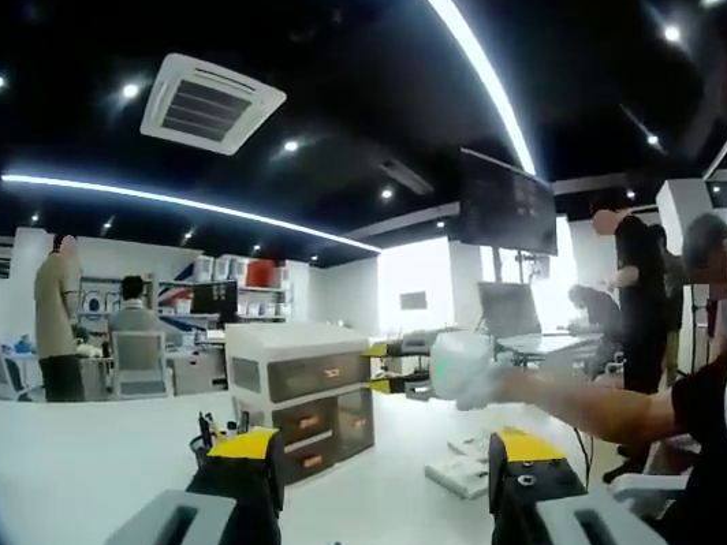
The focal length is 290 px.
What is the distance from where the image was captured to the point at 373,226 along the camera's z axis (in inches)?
209.55

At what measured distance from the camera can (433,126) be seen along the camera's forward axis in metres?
2.679

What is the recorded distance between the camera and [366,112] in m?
2.480

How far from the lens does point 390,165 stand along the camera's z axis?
136.10 inches

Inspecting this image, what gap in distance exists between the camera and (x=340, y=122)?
102.76 inches

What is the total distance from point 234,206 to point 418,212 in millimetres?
2994

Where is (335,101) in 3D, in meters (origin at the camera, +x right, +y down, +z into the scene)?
(-0.281, -1.562, 2.299)

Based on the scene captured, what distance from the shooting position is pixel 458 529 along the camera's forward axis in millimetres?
219

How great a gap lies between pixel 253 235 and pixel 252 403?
5229mm

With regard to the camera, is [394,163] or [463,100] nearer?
[463,100]

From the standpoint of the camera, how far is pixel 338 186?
3.911 metres

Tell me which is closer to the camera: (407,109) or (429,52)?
(429,52)

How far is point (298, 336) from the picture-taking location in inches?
17.38

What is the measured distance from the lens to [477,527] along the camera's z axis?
213mm

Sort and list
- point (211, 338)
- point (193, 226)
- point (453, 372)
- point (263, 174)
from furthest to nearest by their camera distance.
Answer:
1. point (193, 226)
2. point (263, 174)
3. point (211, 338)
4. point (453, 372)

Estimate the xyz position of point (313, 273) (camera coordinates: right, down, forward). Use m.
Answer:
(-1.104, 0.024, 6.328)

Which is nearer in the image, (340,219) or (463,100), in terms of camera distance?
(463,100)

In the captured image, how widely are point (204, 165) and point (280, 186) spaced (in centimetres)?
113.5

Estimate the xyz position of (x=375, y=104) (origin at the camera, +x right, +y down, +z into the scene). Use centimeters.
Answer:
(7.8, -156.8, 236.0)

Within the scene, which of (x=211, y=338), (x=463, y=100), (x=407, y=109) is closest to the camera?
(x=463, y=100)

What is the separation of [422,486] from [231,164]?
359.5 centimetres

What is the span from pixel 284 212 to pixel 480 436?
14.977 ft

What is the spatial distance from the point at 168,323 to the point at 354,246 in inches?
152.32
